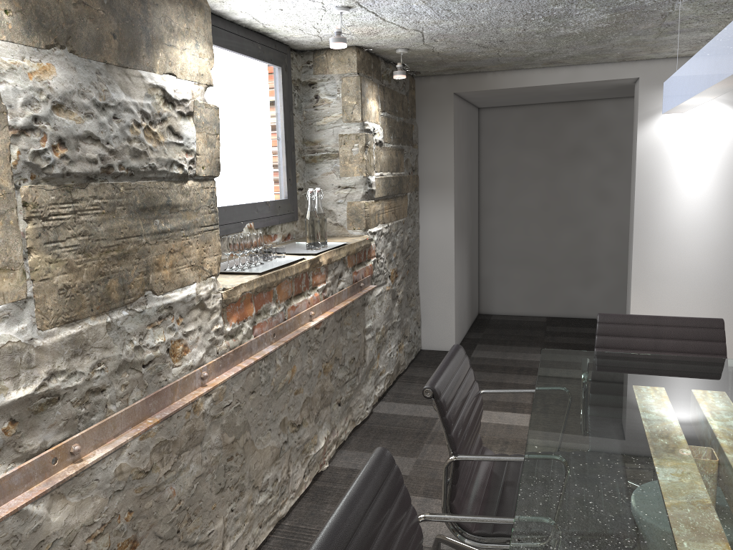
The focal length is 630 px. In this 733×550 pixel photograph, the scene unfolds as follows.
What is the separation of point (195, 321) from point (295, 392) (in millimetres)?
876

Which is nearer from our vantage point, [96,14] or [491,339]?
[96,14]

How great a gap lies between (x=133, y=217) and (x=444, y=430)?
41.6 inches

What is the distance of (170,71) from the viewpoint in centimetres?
189

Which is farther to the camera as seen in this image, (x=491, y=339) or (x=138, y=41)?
(x=491, y=339)

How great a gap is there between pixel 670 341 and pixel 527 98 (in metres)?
3.37

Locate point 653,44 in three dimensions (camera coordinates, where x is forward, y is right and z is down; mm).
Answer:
(3805, 1718, -1384)

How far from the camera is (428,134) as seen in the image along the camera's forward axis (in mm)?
4886

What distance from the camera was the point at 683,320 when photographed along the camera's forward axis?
254cm

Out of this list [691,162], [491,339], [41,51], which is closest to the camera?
[41,51]

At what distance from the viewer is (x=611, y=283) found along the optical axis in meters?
5.95

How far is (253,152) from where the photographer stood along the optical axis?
3211 millimetres

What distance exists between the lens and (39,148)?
1410mm

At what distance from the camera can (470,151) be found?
18.5 feet

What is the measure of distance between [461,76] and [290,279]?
9.04 ft

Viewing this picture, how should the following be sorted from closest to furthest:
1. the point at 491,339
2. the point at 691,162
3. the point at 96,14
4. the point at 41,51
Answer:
1. the point at 41,51
2. the point at 96,14
3. the point at 691,162
4. the point at 491,339

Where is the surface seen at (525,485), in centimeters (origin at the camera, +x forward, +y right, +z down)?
(150, 37, 50)

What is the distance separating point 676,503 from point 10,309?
151cm

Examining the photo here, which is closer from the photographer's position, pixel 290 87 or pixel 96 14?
pixel 96 14

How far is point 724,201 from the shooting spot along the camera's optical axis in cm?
435

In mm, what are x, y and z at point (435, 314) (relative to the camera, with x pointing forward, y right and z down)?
(5105, 556, 319)

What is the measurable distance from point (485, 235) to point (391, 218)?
7.32ft

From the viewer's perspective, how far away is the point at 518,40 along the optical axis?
3561mm
